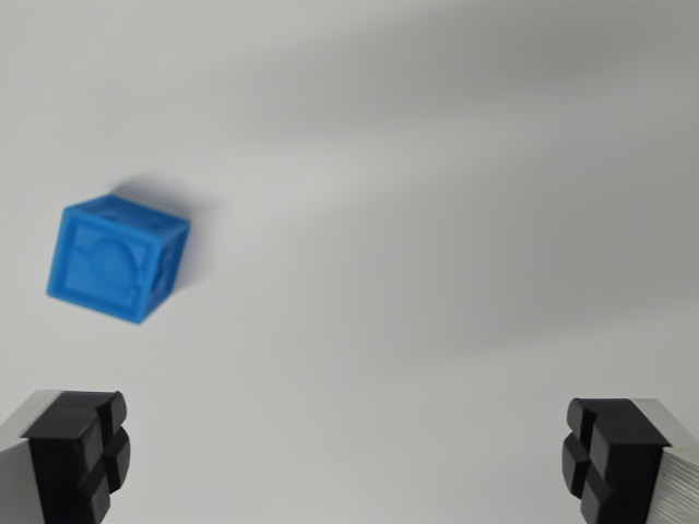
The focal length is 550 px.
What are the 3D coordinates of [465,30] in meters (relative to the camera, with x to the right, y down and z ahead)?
(0.062, -0.135, 0.321)

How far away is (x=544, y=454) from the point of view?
0.39 metres

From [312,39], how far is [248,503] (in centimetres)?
32.2

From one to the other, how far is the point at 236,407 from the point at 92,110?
0.699ft

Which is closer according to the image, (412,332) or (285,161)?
(285,161)

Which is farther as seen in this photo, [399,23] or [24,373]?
[24,373]

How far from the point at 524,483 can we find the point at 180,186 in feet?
1.03

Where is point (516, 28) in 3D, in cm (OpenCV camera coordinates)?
(9.1, -13.5, 32.1)

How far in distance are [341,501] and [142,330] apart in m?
0.19

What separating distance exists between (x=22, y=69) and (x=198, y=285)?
0.16 m

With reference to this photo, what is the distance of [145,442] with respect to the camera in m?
0.39

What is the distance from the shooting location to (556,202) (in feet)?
1.14

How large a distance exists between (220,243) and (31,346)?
149 mm

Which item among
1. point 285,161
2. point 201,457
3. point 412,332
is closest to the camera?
point 285,161

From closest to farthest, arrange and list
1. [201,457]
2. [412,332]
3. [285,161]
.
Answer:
1. [285,161]
2. [412,332]
3. [201,457]

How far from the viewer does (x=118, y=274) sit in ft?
1.02

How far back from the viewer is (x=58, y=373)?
1.248ft

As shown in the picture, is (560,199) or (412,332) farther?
(412,332)

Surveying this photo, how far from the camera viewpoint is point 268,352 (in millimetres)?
375

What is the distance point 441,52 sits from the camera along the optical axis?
1.065ft

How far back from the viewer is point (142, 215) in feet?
1.10

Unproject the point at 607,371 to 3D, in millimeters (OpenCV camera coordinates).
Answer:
(169, 73, 376)

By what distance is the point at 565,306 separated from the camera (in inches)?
14.35
